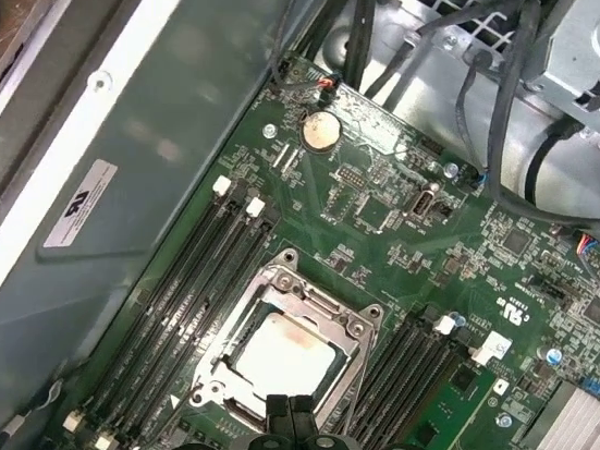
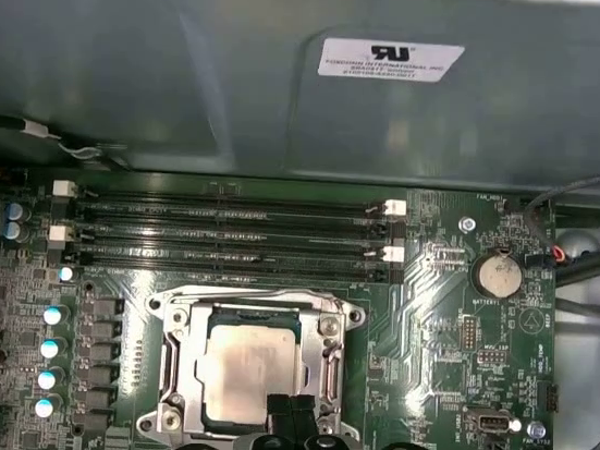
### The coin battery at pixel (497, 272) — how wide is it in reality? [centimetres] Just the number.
2.3

